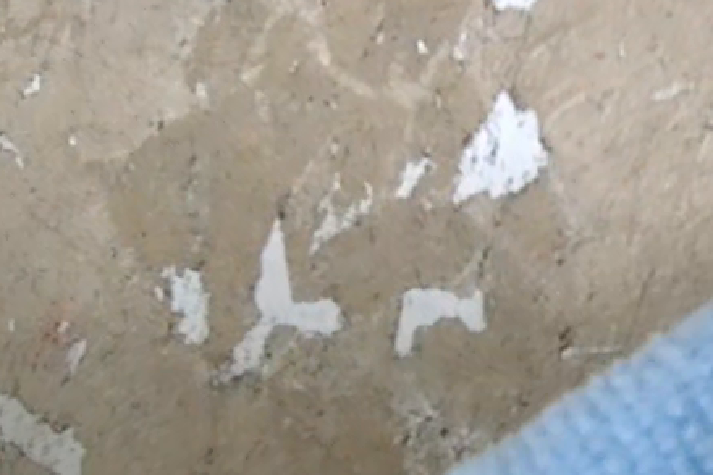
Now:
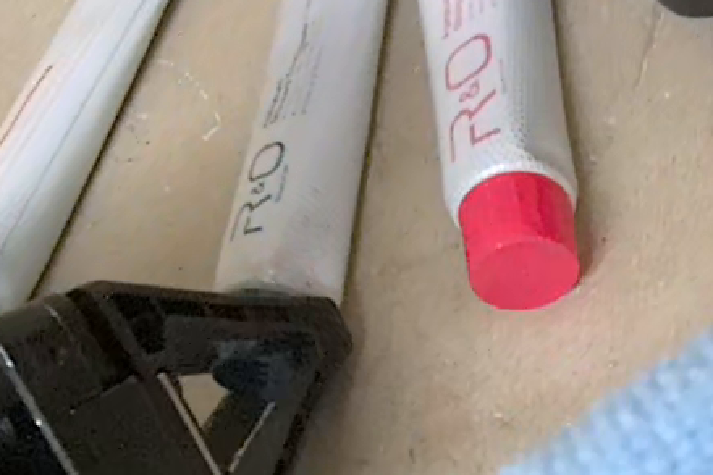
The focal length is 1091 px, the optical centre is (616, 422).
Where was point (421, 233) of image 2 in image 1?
out of view
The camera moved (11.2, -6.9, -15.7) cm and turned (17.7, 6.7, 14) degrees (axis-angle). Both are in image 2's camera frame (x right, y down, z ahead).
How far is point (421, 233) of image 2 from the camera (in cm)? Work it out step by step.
Same point in image 1: out of view, so can't triangulate
Depth by eye: about 30.8 cm
